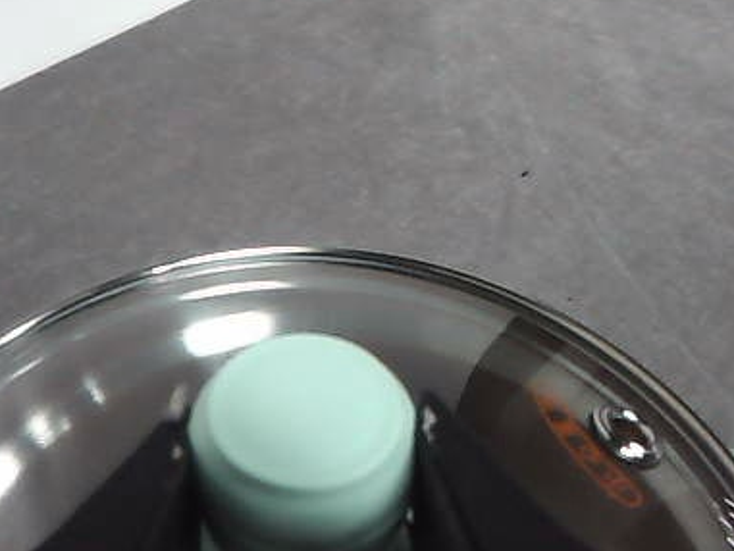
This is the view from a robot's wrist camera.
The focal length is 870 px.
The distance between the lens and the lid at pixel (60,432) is 16 centimeters.
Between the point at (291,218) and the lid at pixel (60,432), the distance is 28 centimeters.
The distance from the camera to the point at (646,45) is 55 centimeters.
